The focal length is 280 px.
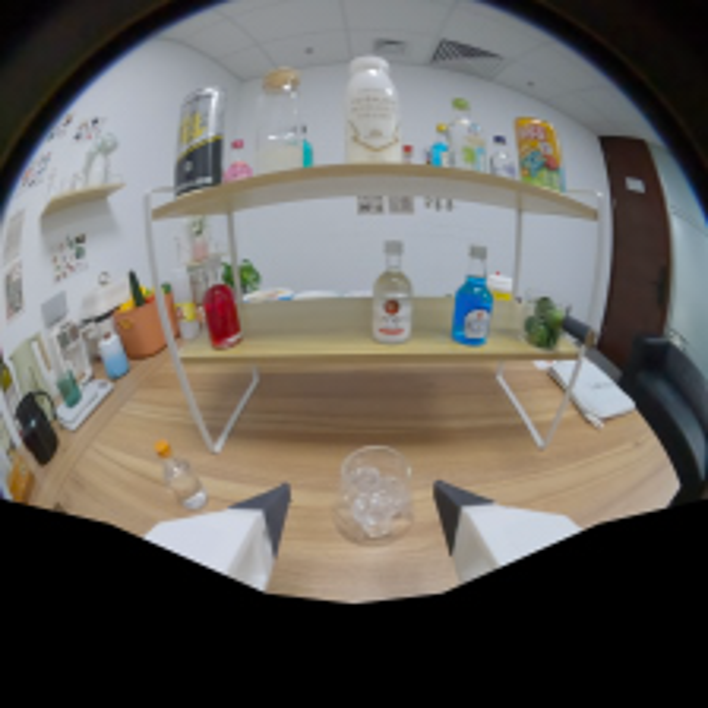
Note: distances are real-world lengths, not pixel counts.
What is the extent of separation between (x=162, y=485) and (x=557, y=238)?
9.074 feet

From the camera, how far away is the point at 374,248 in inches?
75.78

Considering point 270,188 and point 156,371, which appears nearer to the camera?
point 270,188

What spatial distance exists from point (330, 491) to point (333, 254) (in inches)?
74.95

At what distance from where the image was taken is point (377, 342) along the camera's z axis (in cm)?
27.6

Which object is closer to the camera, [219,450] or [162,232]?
[219,450]

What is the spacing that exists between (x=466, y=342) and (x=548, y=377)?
37.6 cm

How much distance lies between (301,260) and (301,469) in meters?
1.903

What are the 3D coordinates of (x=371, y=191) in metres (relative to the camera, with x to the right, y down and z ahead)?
(0.022, -0.207, 0.302)

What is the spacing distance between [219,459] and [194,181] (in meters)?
0.347

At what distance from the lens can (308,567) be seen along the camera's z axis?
207mm

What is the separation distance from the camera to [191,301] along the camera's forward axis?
2.257 feet

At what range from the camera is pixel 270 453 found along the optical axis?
35.2 centimetres

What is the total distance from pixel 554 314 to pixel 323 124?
2134mm

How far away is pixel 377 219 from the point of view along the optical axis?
1.823m

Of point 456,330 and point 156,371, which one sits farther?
point 156,371

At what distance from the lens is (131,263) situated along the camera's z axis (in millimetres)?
827

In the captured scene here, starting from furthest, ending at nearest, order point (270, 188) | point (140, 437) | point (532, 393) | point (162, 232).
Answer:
point (162, 232)
point (532, 393)
point (140, 437)
point (270, 188)

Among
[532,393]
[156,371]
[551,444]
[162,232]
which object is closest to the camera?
[551,444]

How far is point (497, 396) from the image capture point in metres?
0.442

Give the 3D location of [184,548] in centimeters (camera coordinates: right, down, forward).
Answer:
(-5.1, 5.8, 5.5)

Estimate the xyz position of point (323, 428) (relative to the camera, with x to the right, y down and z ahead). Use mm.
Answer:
(-45, 107, 398)

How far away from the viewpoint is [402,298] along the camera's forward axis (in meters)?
0.249
